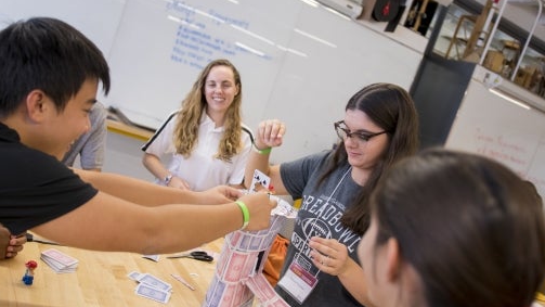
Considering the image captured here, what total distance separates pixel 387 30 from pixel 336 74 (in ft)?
2.19

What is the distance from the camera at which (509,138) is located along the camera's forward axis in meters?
5.41

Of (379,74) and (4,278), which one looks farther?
(379,74)

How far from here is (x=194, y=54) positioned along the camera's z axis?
3741 mm

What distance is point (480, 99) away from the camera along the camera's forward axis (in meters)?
4.97

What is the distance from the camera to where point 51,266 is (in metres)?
1.29

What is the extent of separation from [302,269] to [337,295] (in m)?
0.17

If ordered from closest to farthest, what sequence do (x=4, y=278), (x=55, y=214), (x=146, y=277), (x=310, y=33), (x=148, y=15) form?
(x=55, y=214) → (x=4, y=278) → (x=146, y=277) → (x=148, y=15) → (x=310, y=33)

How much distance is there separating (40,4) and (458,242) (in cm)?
344

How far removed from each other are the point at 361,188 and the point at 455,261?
949 millimetres

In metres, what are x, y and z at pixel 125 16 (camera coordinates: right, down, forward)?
(-1.17, -1.08, 3.43)

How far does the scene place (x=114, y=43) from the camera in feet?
11.3

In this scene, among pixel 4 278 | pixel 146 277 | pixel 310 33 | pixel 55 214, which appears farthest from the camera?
pixel 310 33

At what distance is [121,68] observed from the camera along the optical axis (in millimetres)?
3519

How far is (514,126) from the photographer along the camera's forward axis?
5386 mm

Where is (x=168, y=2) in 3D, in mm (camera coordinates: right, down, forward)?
(-848, -1224, 3535)

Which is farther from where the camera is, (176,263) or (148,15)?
(148,15)

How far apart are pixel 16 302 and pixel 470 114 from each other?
4910 millimetres

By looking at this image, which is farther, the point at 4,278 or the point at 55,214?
the point at 4,278

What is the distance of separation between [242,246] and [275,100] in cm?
302

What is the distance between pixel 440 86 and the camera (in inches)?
196

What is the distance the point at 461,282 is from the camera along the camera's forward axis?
623 millimetres

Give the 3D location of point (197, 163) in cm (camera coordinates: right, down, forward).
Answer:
(-44, 6, 256)
